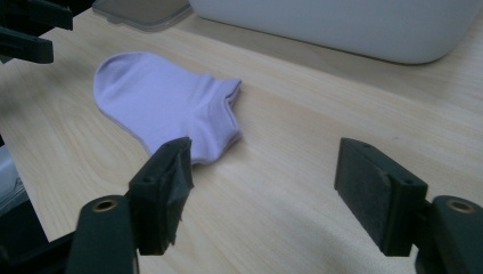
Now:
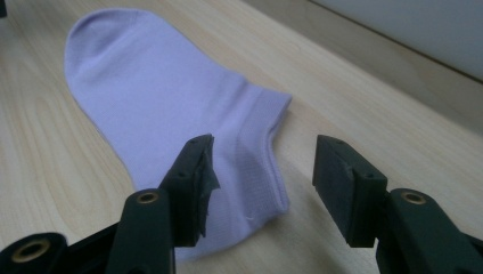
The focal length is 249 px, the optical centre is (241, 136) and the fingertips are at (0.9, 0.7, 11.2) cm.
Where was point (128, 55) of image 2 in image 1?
[135, 78]
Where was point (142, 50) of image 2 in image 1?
[145, 75]
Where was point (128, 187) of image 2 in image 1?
[142, 152]
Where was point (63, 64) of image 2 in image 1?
[92, 91]
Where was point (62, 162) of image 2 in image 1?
[95, 147]
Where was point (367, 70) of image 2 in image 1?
[291, 61]
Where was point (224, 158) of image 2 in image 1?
[201, 119]
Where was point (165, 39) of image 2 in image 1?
[160, 66]
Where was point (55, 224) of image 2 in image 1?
[94, 180]
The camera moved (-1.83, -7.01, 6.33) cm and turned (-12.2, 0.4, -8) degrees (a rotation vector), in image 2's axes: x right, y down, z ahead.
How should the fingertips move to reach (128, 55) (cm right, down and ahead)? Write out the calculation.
In image 1: (135, 78)
Lens distortion: small
Without the rotation = (135, 78) rotated by (12.2, -0.4, 8) degrees = (138, 2)
Disparity in y = 2 - 55 = -53 px
Pixels from centre = 2 - 136 = -134 px
Depth = (focal length * move down - pixels from centre * move ahead) / disparity = (249 * (-7.01) - (-134) * 6.33) / (-53) = (-1745.49 - (-848.22)) / (-53) = -897.27 / (-53) = 16.9 cm
Right of the camera = (x - centre x) * depth / focal length = (128 - 241) * 16.9 / 249 = -7.7 cm
Down from the camera = (y - centre y) * depth / focal length = (55 - 136) * 16.9 / 249 = -5.5 cm
Offset = (right, down, depth) - fingertips = (-7.7, -5.5, 16.9) - (0.9, 0.7, 11.2) = (-8.6, -6.2, 5.7) cm
Between the fingers? no
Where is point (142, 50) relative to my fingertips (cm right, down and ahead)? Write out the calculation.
In image 1: (145, 75)
Lens distortion: small
Without the rotation = (145, 75) rotated by (12.2, -0.4, 8) degrees = (149, 0)
Disparity in y = 0 - 50 = -50 px
Pixels from centre = 0 - 136 = -136 px
Depth = (focal length * move down - pixels from centre * move ahead) / disparity = (249 * (-7.01) - (-136) * 6.33) / (-50) = (-1745.49 - (-860.88)) / (-50) = -884.61 / (-50) = 17.7 cm
Right of the camera = (x - centre x) * depth / focal length = (142 - 241) * 17.7 / 249 = -7.0 cm
Down from the camera = (y - centre y) * depth / focal length = (50 - 136) * 17.7 / 249 = -6.1 cm
Offset = (right, down, depth) - fingertips = (-7.0, -6.1, 17.7) - (0.9, 0.7, 11.2) = (-7.9, -6.8, 6.5) cm
Between the fingers? no
